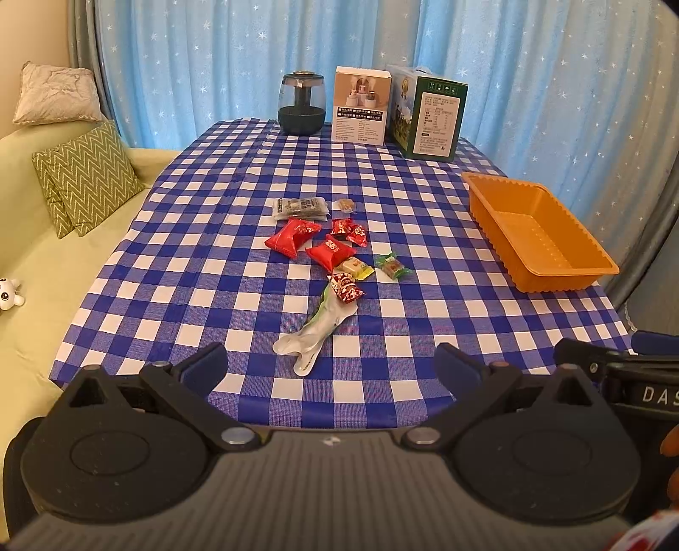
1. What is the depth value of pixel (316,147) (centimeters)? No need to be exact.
about 71 centimeters
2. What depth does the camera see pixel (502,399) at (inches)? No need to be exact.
about 3 inches
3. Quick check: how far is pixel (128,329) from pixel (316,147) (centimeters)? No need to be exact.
about 58 centimeters
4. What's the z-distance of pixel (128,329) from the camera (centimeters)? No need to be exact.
about 31 centimeters
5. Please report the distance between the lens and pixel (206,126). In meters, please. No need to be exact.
about 1.12 meters
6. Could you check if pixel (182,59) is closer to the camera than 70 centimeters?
nope
